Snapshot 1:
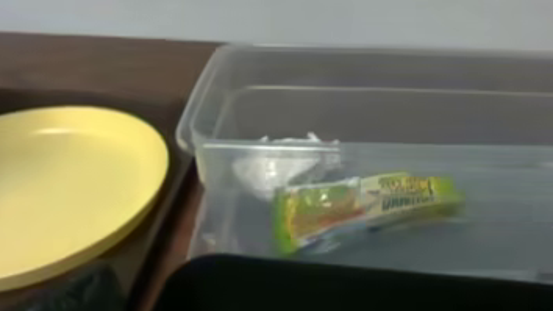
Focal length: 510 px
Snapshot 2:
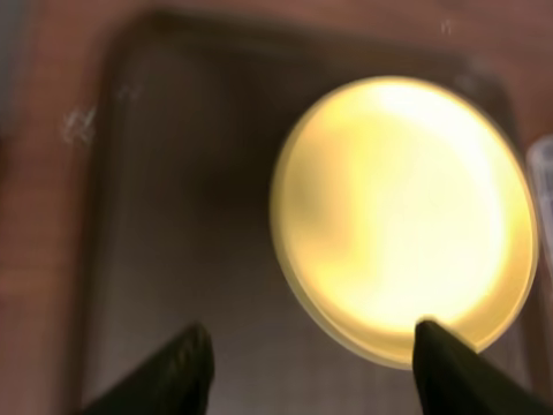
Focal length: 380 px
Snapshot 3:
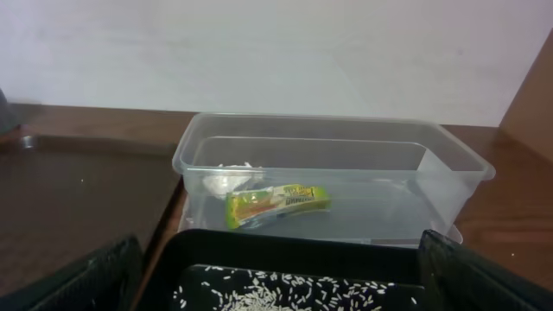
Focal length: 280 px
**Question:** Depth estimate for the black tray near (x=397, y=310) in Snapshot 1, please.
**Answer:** 11 in

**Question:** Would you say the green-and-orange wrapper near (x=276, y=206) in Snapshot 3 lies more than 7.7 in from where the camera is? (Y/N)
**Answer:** Y

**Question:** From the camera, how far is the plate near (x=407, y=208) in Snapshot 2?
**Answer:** 10 in

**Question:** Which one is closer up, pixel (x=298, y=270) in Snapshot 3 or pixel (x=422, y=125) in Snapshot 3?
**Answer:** Pixel (x=298, y=270) in Snapshot 3

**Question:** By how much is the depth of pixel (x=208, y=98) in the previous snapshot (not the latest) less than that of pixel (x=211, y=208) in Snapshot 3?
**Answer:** 3 in

